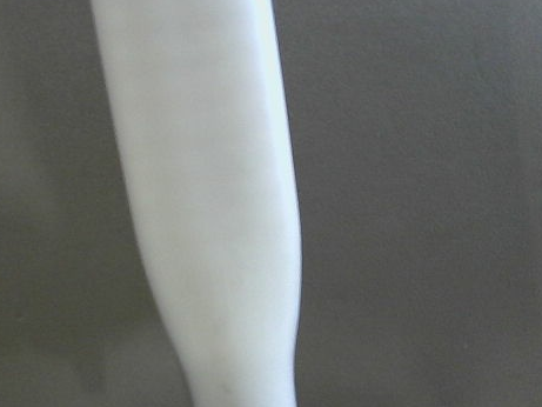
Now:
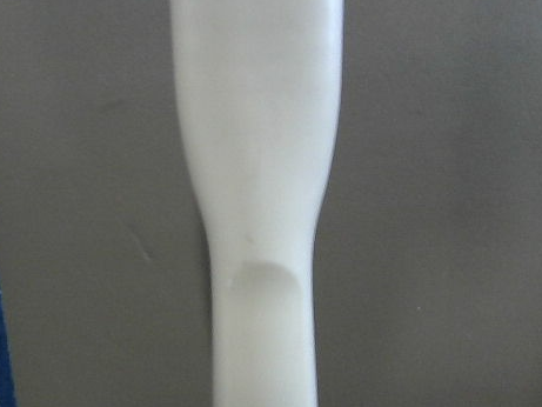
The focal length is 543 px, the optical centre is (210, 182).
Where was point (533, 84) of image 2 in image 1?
[395, 82]
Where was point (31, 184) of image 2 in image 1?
out of view
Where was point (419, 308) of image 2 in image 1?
hidden
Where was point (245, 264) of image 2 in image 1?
moved
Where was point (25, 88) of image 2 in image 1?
out of view
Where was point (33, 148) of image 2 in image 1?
out of view
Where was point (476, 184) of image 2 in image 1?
[327, 219]
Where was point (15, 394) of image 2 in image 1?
out of view
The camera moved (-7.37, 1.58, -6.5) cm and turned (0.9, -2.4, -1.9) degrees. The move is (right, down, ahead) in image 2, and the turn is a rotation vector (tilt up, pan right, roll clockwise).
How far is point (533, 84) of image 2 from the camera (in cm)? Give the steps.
Same point in image 1: (395, 82)
Lens distortion: small
Corrected for the turn = (395, 82) rotated by (-0.9, 2.4, 1.9) degrees = (423, 96)
Shift in x = 423 - 533 = -110 px
Pixels from centre = 423 - 210 = 213 px
Depth = (focal length * move right - pixels from centre * move ahead) / shift = (543 * (-7.37) - 213 * (-6.5)) / (-110) = (-4001.91 - (-1384.5)) / (-110) = -2617.41 / (-110) = 23.8 cm
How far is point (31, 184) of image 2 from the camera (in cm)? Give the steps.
Same point in image 1: out of view, so can't triangulate
Depth: about 26.1 cm
